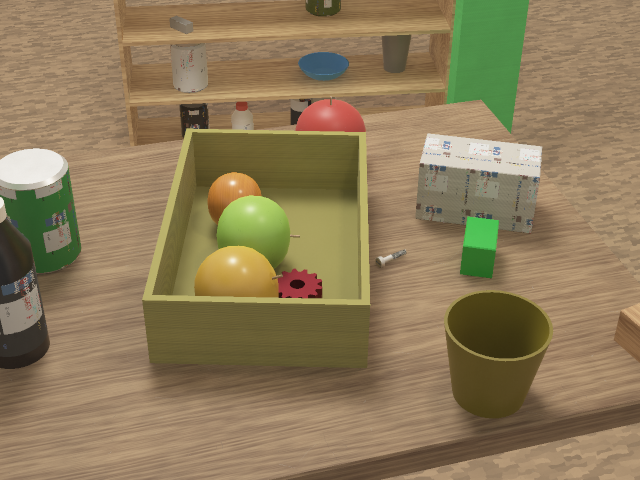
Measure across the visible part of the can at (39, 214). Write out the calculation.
True span ≈ 12.6 cm
Edge pixels: (29, 149), (49, 272)
Apparent span = sqrt((49 - 29)^2 + (272 - 149)^2) = 125 px
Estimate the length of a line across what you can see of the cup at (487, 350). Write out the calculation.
True span ≈ 10.9 cm
Edge pixels: (462, 407), (513, 293)
Apparent span = sqrt((513 - 462)^2 + (407 - 293)^2) = 125 px
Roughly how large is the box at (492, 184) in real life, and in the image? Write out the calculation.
True span ≈ 12.5 cm
Edge pixels: (419, 176), (537, 190)
Apparent span = sqrt((537 - 419)^2 + (190 - 176)^2) = 119 px
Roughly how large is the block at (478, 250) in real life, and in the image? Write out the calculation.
True span ≈ 6.2 cm
Edge pixels: (476, 275), (483, 218)
Apparent span = sqrt((483 - 476)^2 + (275 - 218)^2) = 57 px
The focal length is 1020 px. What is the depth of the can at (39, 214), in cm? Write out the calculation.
Distance = focal length * true span / apparent span = 1020 * 12.6 / 125 = 102.8 cm
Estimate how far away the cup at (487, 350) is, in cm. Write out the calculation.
Distance = focal length * true span / apparent span = 1020 * 10.9 / 125 = 88.9 cm
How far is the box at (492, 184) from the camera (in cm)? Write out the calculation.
Distance = focal length * true span / apparent span = 1020 * 12.5 / 119 = 107.1 cm
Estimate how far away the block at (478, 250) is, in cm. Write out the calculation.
Distance = focal length * true span / apparent span = 1020 * 6.2 / 57 = 110.9 cm
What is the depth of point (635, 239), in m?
2.331
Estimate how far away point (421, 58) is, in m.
2.692
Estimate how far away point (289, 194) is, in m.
1.159
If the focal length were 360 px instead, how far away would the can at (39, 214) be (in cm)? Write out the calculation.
Distance = focal length * true span / apparent span = 360 * 12.6 / 125 = 36.3 cm
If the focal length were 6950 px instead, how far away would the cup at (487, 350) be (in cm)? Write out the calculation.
Distance = focal length * true span / apparent span = 6950 * 10.9 / 125 = 606.0 cm
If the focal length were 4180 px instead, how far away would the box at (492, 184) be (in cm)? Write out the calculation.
Distance = focal length * true span / apparent span = 4180 * 12.5 / 119 = 439.1 cm
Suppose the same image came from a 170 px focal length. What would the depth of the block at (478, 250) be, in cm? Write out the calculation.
Distance = focal length * true span / apparent span = 170 * 6.2 / 57 = 18.5 cm
